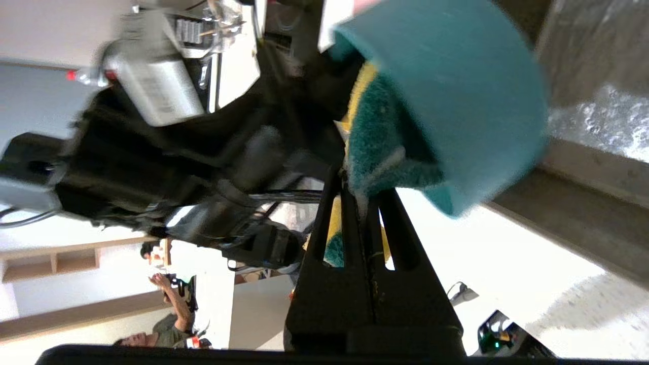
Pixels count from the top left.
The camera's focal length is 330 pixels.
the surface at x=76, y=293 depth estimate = 13.0ft.
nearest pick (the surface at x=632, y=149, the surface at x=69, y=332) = The surface at x=632, y=149.
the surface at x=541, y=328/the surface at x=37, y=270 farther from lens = The surface at x=37, y=270.
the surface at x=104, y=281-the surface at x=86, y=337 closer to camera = The surface at x=86, y=337.
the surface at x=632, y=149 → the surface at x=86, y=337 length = 12.2ft.
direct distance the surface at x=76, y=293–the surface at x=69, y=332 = 4.7ft.
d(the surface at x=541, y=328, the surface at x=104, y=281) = 16.5ft.
